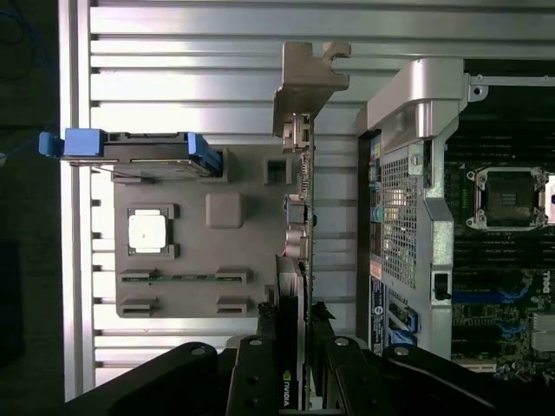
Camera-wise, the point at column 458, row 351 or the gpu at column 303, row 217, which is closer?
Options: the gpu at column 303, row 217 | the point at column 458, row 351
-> the gpu at column 303, row 217
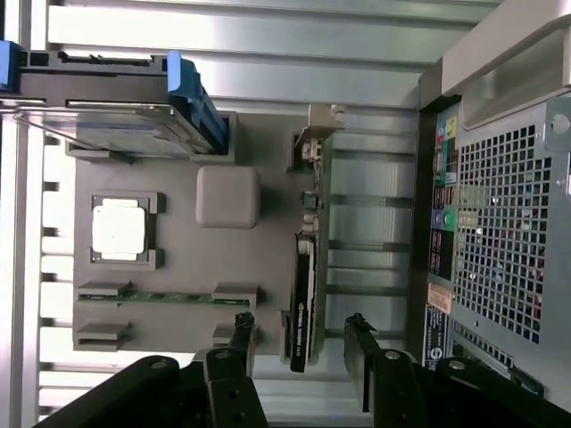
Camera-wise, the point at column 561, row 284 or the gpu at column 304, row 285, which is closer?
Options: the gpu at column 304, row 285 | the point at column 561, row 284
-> the point at column 561, row 284
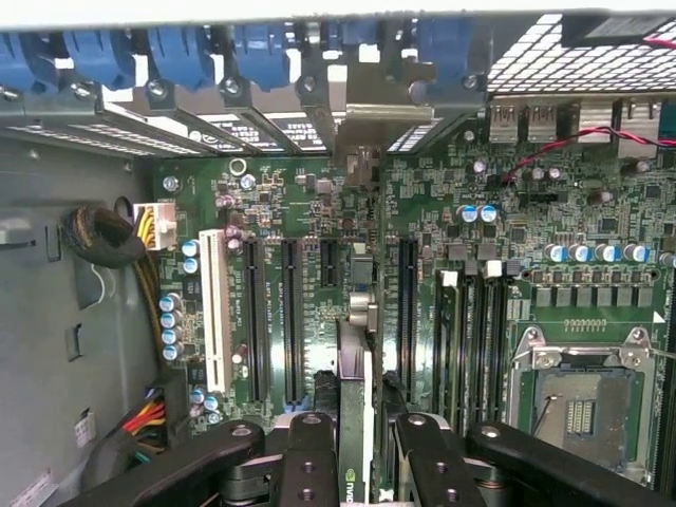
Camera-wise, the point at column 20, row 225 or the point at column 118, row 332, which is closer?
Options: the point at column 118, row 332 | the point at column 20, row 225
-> the point at column 20, row 225
